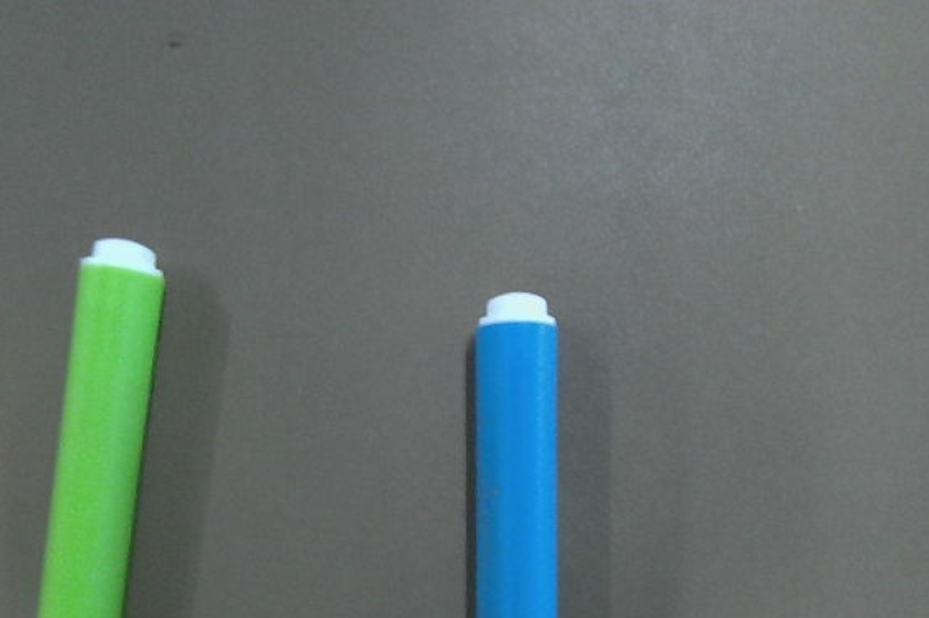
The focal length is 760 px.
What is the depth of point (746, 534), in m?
0.15
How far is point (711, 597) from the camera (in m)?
0.15
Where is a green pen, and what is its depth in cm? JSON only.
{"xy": [119, 281], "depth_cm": 14.4}
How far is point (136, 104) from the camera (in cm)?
15.7
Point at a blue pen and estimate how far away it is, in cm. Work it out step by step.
Pixel: (516, 356)
Opposite edges: (477, 543), (555, 542)
Size in the image = √((555 − 477)² + (543 − 542)²) = 78 px
Real size ≈ 1.4 cm
Distance from the camera = focal length × real size ÷ size in the image = 760 × 1.4 ÷ 78 = 13.6 cm
